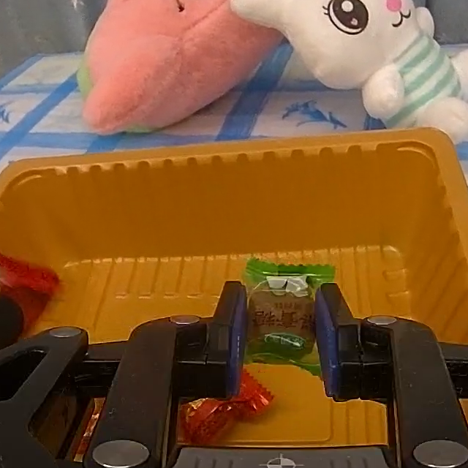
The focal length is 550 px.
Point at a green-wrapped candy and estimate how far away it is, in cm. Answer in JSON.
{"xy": [286, 311], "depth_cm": 13.1}
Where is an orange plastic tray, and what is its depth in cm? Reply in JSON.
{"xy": [224, 186], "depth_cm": 30.9}
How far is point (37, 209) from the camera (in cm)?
32.0
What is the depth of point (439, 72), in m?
0.377
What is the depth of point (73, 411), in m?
0.076
